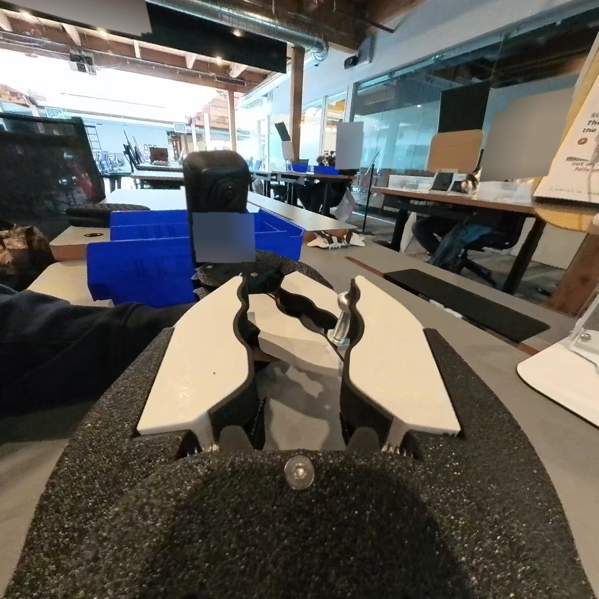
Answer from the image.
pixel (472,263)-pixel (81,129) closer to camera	pixel (81,129)
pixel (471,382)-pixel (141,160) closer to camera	pixel (471,382)
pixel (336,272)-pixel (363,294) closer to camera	pixel (363,294)
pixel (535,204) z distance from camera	28.0 cm
